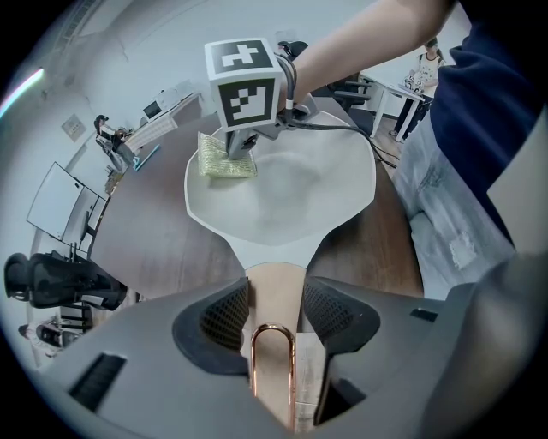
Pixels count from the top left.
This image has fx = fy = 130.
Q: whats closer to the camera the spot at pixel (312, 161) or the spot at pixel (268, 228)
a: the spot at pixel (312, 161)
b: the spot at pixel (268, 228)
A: b: the spot at pixel (268, 228)
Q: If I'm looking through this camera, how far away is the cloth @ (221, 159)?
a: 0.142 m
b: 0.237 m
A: b: 0.237 m
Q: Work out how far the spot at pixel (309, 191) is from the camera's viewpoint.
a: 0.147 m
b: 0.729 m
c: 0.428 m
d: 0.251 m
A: d: 0.251 m
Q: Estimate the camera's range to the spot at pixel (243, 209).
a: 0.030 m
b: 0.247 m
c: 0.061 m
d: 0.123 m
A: b: 0.247 m
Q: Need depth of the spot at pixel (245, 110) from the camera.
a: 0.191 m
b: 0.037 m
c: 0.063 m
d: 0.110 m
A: d: 0.110 m
